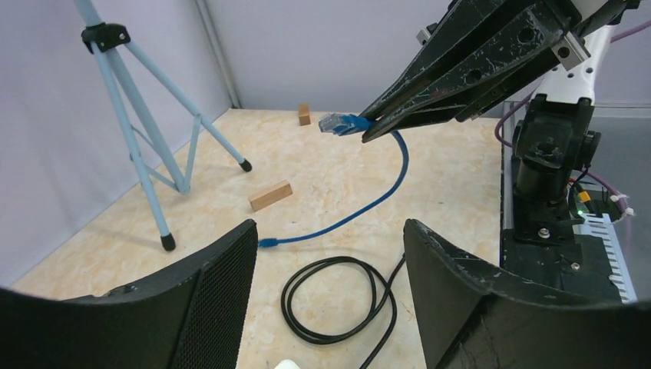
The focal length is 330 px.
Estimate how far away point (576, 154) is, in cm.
38.2
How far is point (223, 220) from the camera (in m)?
0.571
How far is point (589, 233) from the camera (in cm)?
42.5
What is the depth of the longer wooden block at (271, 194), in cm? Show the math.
Actual size ≈ 7.5 cm
Opposite edges: (251, 205), (290, 185)
Size in the image = √((290 - 251)² + (205 - 185)²) = 44 px
Depth = focal length · actual size / size in the image = 330 · 7.5 / 44 = 56.2 cm
